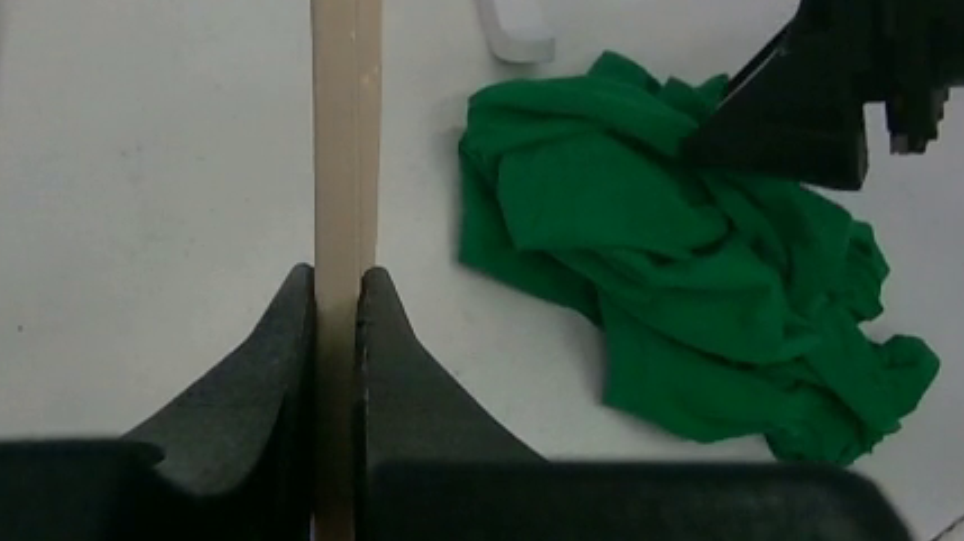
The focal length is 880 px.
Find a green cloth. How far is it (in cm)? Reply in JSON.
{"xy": [731, 286], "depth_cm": 40.3}
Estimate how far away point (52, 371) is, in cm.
38.8
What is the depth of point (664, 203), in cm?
41.5
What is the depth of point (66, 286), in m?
0.402
